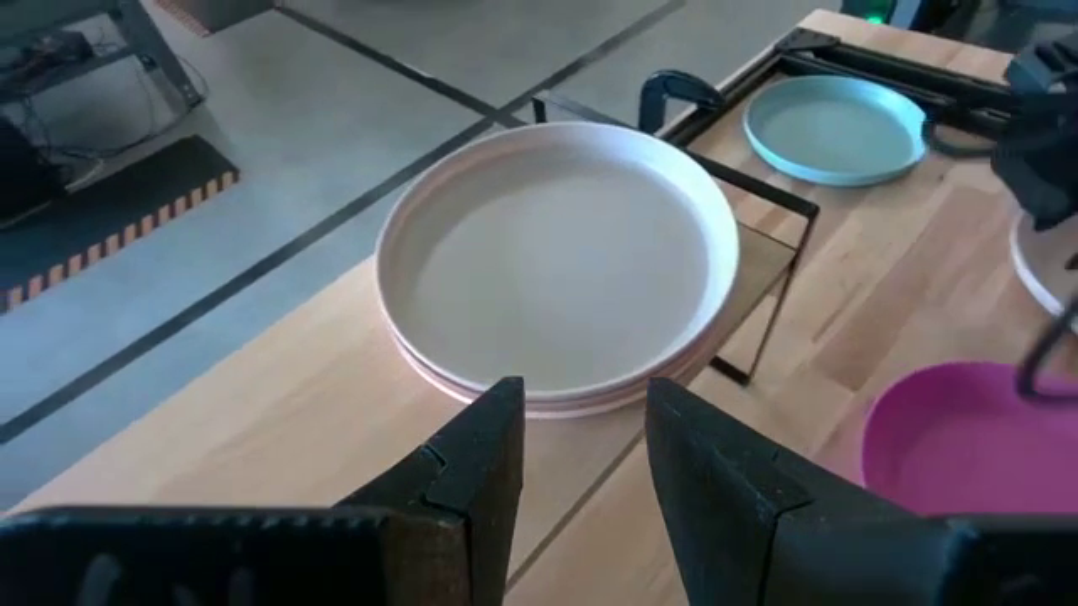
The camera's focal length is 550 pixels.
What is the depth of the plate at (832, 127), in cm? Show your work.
Real span: about 17.9 cm
Edge pixels: (747, 131), (920, 131)
Span in pixels = 920 - 747 = 173 px
Distance = focal length * real span / span in pixels = 550 * 17.9 / 173 = 56.9 cm
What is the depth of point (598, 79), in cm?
238.5
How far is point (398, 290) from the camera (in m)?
0.30
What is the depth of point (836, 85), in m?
0.63
